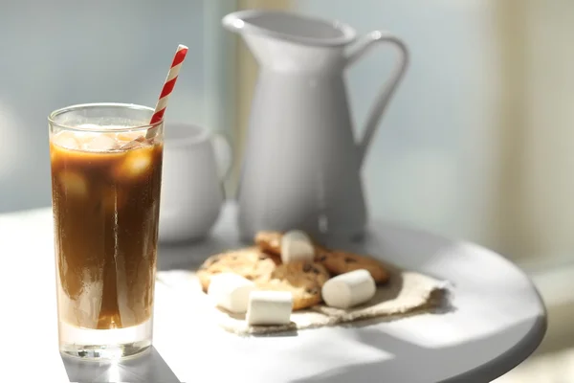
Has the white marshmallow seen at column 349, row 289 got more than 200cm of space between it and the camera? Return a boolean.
False
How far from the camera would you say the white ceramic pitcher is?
About 102.9cm from the camera.
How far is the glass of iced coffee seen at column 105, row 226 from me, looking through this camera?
It's roughly 81.5cm from the lens.
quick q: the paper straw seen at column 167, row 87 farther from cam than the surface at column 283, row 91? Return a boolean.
False
